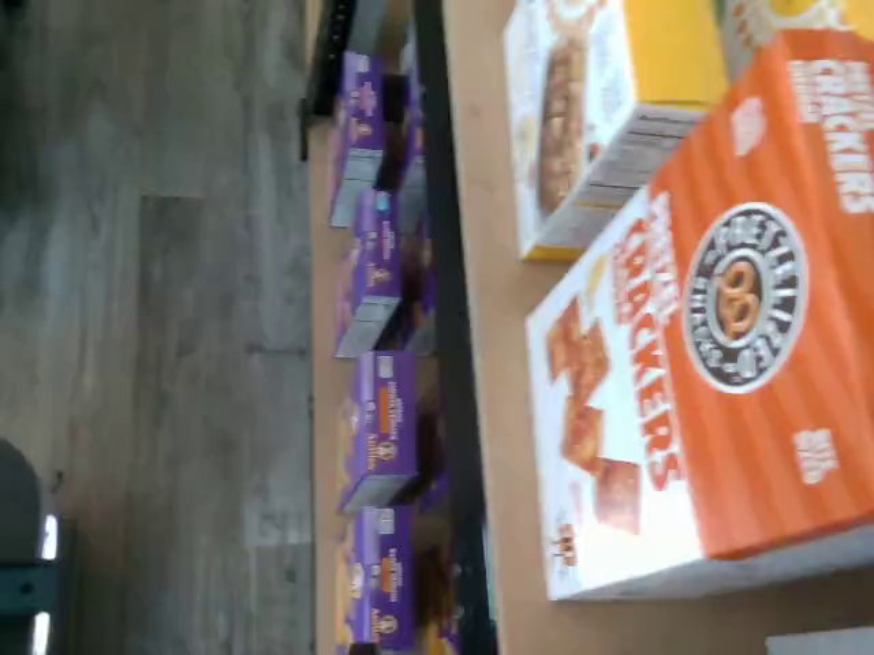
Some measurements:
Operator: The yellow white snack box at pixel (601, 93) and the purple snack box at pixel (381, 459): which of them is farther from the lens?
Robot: The purple snack box is more distant.
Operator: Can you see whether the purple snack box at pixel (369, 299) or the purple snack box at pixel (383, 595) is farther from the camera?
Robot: the purple snack box at pixel (369, 299)
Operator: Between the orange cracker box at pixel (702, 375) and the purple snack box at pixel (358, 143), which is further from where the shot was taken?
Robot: The purple snack box lies farther out.
